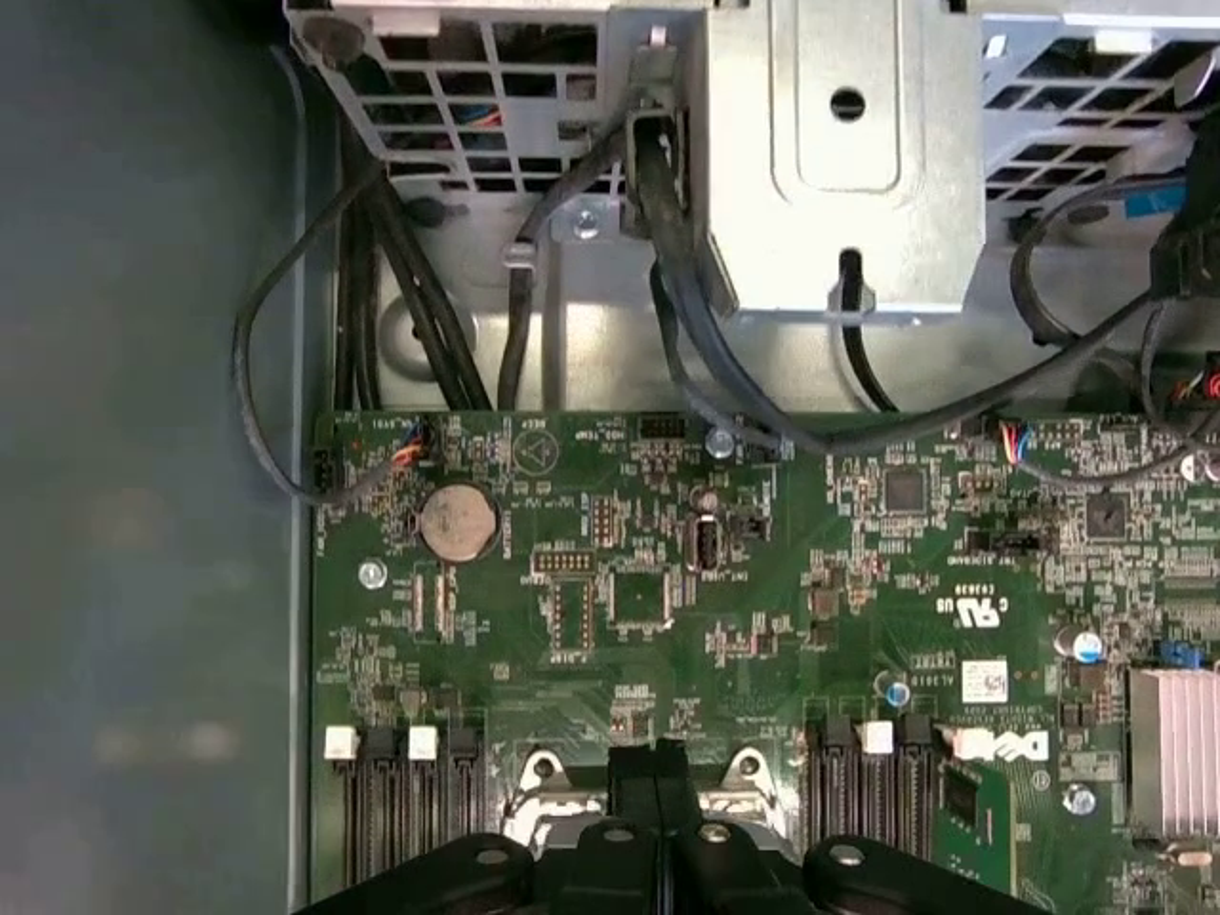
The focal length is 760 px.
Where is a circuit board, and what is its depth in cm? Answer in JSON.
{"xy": [574, 586], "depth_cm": 20.6}
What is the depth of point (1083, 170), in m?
0.197
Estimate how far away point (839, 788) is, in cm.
20.3
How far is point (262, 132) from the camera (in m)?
0.176
